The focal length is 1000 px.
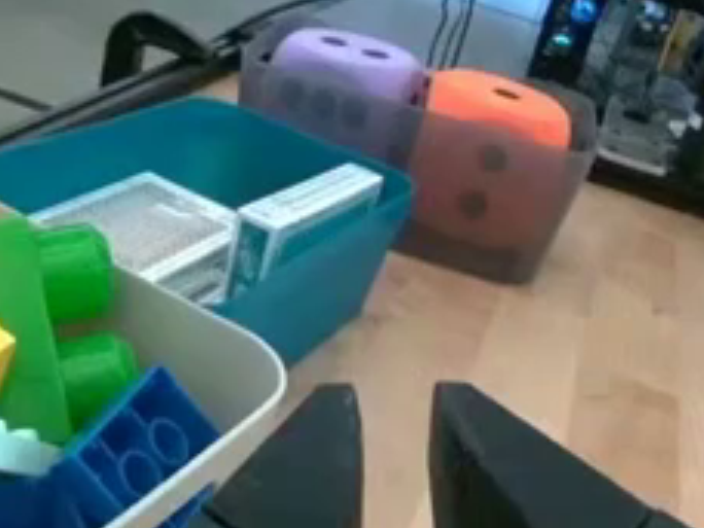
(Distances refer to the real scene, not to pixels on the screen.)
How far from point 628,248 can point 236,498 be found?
587 millimetres

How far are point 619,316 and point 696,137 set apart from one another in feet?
0.801

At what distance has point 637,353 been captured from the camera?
50.8cm

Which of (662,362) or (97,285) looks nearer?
(97,285)

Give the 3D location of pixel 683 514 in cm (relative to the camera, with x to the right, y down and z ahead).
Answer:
(12.7, 9.6, 39.4)

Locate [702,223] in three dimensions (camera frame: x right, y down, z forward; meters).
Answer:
(0.244, -0.028, 0.713)

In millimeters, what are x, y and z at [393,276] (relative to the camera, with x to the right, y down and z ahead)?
(20, 6, 518)

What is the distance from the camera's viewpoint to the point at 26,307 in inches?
10.26

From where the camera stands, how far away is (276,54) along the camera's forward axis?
1.860 feet

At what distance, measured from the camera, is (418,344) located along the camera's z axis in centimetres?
46.0

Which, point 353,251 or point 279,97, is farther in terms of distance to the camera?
point 279,97

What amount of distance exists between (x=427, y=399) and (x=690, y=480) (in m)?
0.110

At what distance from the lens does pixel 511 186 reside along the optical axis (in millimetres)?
539

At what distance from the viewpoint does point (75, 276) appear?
0.901 ft

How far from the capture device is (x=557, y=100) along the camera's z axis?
1.937 feet

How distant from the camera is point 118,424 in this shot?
237mm

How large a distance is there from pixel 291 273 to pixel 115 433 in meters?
0.151

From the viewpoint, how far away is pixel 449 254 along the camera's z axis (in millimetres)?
550

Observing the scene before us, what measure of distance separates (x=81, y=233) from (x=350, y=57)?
31.1 centimetres

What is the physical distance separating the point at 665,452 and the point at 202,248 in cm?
21.2

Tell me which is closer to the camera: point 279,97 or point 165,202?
point 165,202

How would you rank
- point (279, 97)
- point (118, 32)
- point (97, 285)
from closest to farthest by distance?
point (97, 285) < point (279, 97) < point (118, 32)

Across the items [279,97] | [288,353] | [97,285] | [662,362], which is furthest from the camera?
[279,97]
